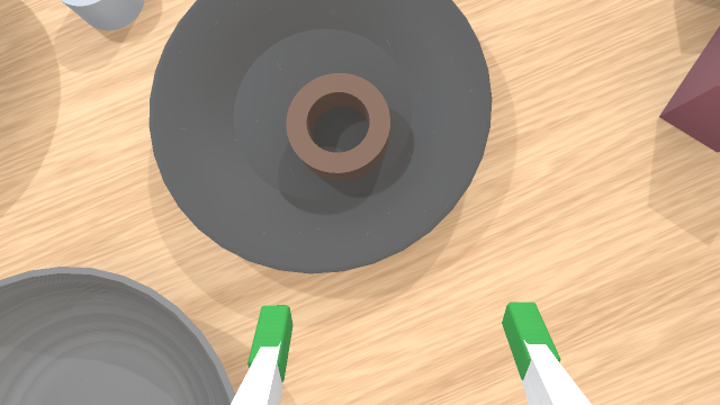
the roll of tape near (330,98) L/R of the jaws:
left
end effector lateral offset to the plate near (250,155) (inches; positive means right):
-2.9
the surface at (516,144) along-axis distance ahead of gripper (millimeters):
114
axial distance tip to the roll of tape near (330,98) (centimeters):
12.0
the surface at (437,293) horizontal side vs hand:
right
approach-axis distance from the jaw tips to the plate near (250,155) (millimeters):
113
